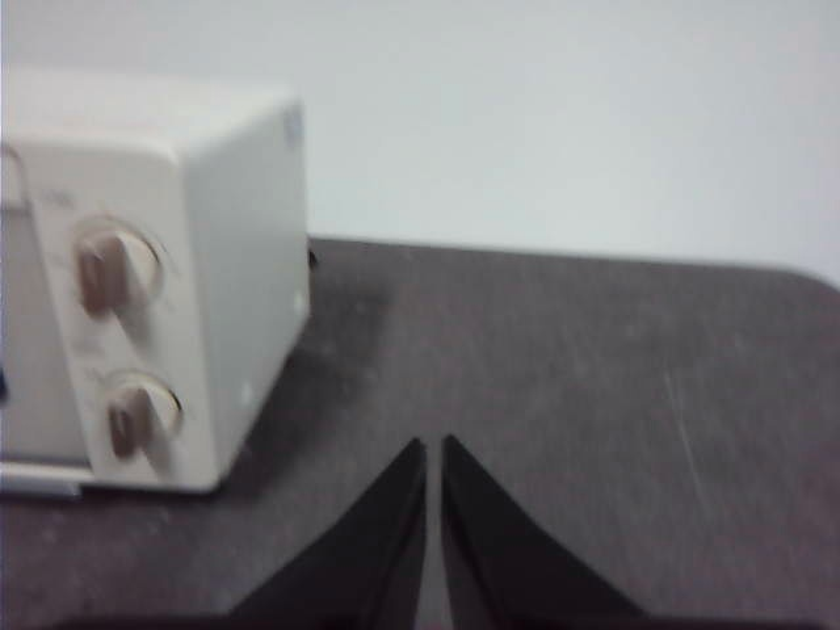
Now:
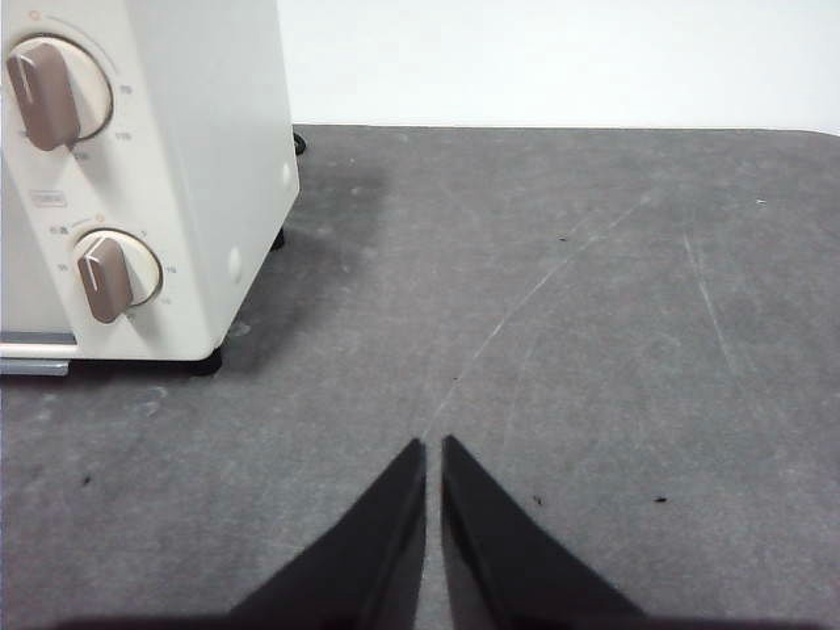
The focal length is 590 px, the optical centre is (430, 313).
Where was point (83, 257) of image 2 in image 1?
[114, 406]
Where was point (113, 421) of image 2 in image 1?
[118, 545]
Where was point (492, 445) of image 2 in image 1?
hidden
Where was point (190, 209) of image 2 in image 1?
[213, 358]
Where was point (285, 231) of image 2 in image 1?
[292, 353]
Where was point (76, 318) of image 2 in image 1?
[96, 450]
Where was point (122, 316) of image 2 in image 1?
[140, 453]
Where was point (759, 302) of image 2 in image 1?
[732, 445]
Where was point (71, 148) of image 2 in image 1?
[116, 311]
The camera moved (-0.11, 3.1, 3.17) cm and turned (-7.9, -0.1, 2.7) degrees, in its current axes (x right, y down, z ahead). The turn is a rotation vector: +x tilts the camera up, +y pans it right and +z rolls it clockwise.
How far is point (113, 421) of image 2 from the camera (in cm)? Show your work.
Same point in image 1: (118, 545)
Lens distortion: small
Corrected for the turn = (118, 545) rotated by (7.9, 0.1, -2.7) degrees = (142, 469)
Disparity in y = 469 - 421 = 48 px
Pixels from centre = 469 - 313 = 156 px
Depth = (focal length × move down - pixels from centre × move ahead) / disparity = (590 × 3.1 - 156 × 3.17) / 48 = (1829 - 494.52) / 48 = 1334.48 / 48 = 27.8 cm
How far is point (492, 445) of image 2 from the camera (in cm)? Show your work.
Same point in image 1: hidden, so can't triangulate
Depth by eye ≈ 27.9 cm
